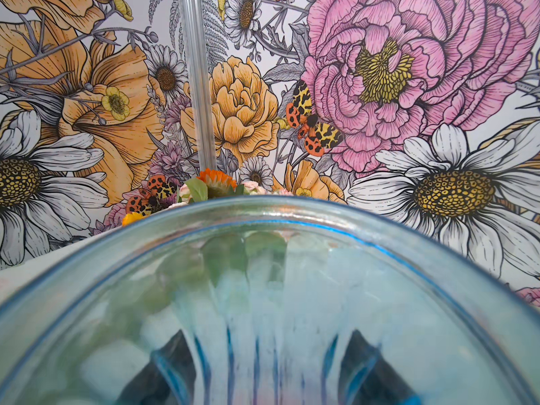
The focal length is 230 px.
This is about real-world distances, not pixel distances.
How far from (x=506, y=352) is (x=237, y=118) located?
667 millimetres

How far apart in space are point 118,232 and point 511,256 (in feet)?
1.72

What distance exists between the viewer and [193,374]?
68 millimetres

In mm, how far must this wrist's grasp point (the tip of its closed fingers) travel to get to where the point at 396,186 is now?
433

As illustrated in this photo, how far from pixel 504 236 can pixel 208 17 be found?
0.77 metres

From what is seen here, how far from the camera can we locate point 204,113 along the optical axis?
699 millimetres

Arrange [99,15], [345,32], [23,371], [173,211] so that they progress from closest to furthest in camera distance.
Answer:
[23,371], [173,211], [345,32], [99,15]

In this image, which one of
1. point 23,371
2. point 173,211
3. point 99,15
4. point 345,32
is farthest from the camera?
point 99,15

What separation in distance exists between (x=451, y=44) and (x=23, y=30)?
0.70 m

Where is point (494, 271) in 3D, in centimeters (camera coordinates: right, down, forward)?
(37.6, 10.8, 37.8)

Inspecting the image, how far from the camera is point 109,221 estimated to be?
575 millimetres

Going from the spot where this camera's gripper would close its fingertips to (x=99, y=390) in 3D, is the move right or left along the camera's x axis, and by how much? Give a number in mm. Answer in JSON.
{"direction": "left", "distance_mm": 35}

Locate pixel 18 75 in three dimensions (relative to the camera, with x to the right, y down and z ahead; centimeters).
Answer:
(-45.0, -21.2, 41.0)

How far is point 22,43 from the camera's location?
0.41 meters

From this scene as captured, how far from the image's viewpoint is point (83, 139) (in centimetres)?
50.0

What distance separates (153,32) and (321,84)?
428mm

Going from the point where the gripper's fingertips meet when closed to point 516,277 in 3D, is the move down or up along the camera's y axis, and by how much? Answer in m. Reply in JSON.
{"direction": "down", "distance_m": 0.058}

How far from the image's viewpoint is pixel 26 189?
0.45 metres

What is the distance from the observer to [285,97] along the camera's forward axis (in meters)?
0.54

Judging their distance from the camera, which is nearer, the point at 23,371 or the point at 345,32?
the point at 23,371

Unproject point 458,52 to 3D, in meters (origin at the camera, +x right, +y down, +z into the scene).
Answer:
(0.272, -0.202, 0.342)

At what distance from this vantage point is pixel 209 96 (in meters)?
0.69

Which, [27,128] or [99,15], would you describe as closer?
[27,128]

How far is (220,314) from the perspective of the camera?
62 millimetres

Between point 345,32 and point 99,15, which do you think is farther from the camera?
point 99,15

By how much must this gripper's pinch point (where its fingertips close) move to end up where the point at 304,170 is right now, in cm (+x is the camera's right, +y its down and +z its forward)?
(8.7, -12.6, 46.8)
